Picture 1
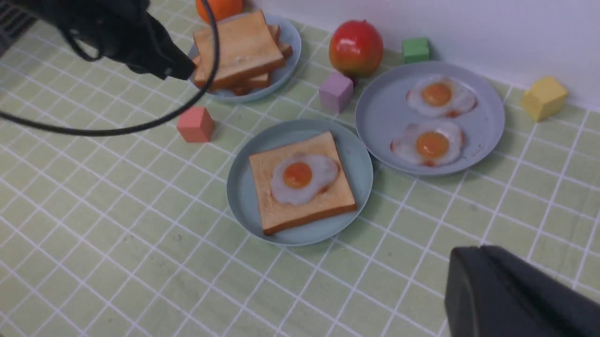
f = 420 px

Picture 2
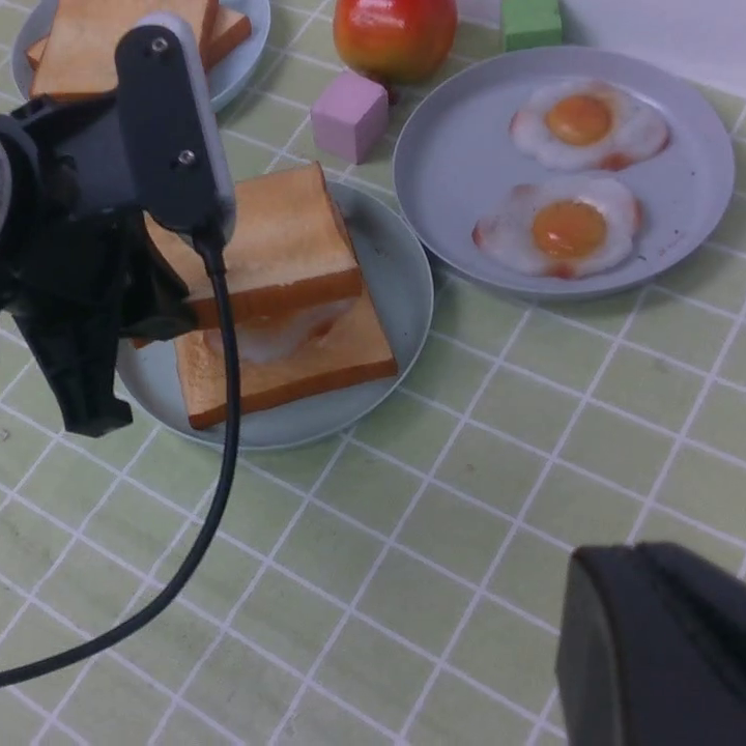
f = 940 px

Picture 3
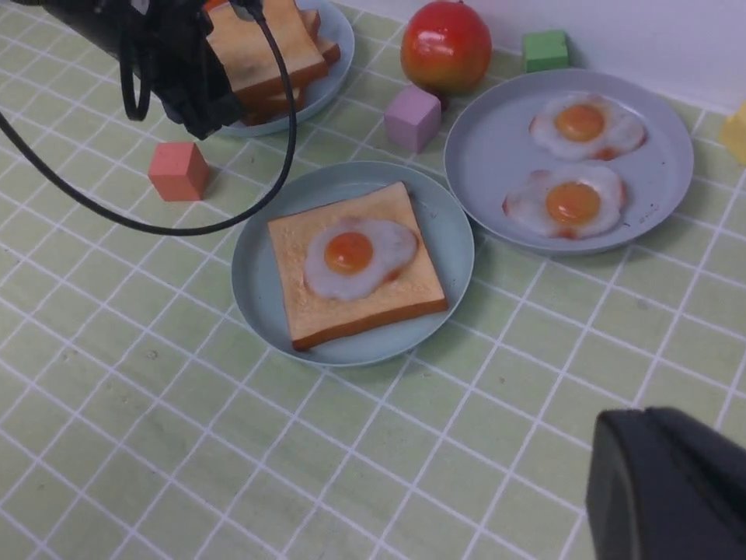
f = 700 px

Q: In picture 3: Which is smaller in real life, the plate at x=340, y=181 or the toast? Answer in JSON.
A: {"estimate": "toast"}
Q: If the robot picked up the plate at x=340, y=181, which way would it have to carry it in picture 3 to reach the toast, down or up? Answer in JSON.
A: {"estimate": "down"}
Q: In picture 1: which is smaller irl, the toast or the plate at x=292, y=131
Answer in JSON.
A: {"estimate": "toast"}
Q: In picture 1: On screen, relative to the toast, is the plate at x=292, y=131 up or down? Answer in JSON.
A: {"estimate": "up"}
